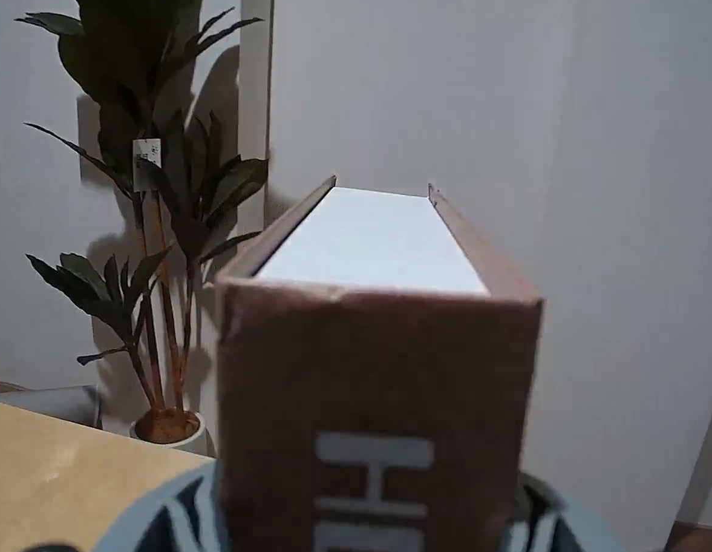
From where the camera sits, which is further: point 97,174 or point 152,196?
point 97,174

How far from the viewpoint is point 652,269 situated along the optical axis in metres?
1.34

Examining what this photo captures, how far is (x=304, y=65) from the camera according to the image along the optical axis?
160.3 centimetres

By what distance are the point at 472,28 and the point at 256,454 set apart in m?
1.56

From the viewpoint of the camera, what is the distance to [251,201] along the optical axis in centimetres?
169.5

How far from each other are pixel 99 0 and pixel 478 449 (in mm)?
1344

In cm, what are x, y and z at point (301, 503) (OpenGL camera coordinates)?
(-0.8, -3.3, -8.5)

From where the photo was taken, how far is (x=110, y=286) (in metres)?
1.55

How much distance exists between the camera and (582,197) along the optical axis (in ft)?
4.38

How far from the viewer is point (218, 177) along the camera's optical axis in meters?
1.49

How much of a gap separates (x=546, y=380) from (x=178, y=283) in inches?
40.50

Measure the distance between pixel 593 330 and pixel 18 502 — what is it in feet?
4.12

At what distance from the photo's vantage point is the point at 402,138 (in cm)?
159.4

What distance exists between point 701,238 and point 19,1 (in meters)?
2.04

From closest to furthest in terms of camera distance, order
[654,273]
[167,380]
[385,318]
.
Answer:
[385,318] → [654,273] → [167,380]

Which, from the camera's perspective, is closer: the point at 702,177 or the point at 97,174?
the point at 702,177

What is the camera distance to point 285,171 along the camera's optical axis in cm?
170.9

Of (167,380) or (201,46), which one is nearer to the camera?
(201,46)

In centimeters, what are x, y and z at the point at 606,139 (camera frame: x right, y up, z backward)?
(56.0, 30.6, -128.9)

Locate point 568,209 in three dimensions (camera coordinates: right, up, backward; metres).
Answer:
(0.494, 0.155, -1.353)

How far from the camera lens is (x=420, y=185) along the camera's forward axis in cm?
161.9

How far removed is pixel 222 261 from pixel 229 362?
5.211 ft

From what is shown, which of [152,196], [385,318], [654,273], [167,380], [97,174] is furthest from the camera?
[167,380]
